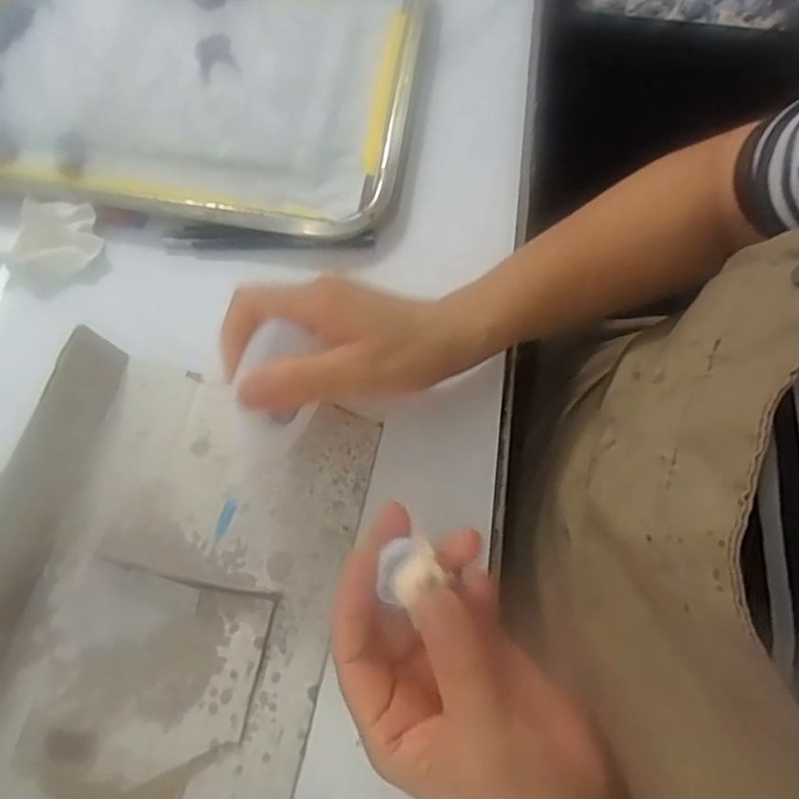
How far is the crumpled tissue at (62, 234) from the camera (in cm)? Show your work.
Opposite edges: (12, 245), (104, 245)
Physical span ~ 5.8 cm
Span in pixels = 104 - 12 = 92 px
Focal length ~ 660 px
Distance = focal length * physical span / span in pixels = 660 * 5.8 / 92 = 41.6 cm
